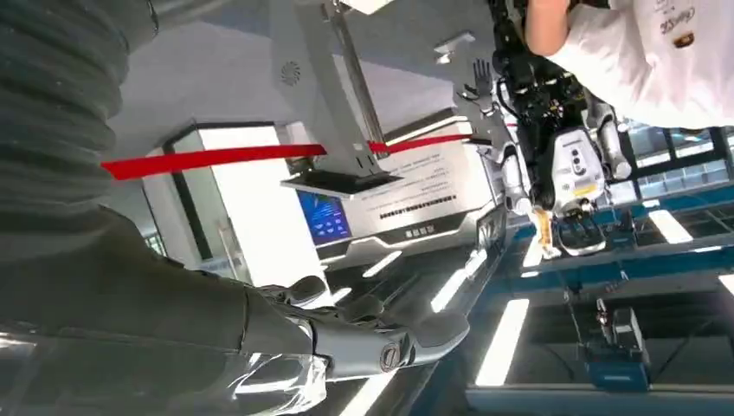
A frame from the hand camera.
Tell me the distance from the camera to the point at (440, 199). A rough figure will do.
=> 27 ft.
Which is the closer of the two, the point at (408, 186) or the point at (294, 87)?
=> The point at (294, 87).
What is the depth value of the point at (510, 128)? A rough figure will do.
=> 7 ft.
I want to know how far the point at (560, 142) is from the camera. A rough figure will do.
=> 6 ft.
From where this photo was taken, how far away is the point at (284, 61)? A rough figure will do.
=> 5 ft.
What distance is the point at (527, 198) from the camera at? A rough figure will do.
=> 6 ft.
